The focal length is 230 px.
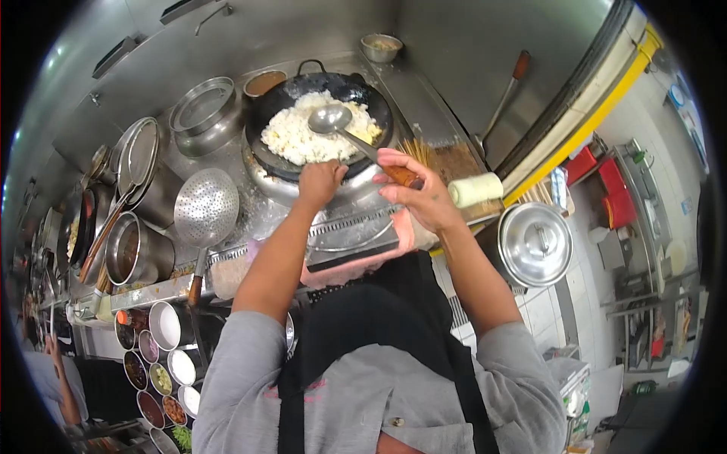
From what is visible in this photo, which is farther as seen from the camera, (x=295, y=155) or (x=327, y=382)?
(x=295, y=155)

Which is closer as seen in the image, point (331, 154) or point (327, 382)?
point (327, 382)

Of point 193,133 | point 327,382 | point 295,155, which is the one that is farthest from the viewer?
point 193,133

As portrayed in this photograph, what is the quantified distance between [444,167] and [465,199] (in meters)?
0.154

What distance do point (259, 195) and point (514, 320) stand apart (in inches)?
30.26

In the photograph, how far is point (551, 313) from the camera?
4.112 feet

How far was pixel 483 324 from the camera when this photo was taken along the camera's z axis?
1.140ft

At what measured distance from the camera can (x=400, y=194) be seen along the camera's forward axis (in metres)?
0.311

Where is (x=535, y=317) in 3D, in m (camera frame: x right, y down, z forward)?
(1.297, 0.629, 1.259)

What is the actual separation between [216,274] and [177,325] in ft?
0.675

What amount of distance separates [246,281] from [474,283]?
0.365 m

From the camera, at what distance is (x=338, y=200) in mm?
671

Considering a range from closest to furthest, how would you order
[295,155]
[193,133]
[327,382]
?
[327,382] → [295,155] → [193,133]

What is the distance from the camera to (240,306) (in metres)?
0.314

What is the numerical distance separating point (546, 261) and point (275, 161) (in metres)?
1.048

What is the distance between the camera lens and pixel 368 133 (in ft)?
2.076

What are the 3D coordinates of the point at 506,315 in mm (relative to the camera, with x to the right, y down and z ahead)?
(255, 143, 325)

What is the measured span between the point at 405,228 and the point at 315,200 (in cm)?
27.1

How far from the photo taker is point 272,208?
701 mm

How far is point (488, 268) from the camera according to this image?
33.1 centimetres

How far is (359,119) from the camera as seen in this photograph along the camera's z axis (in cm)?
66.0

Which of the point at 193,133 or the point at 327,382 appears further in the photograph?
the point at 193,133

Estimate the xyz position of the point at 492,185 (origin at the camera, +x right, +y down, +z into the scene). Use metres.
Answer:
(0.403, -0.142, 0.612)
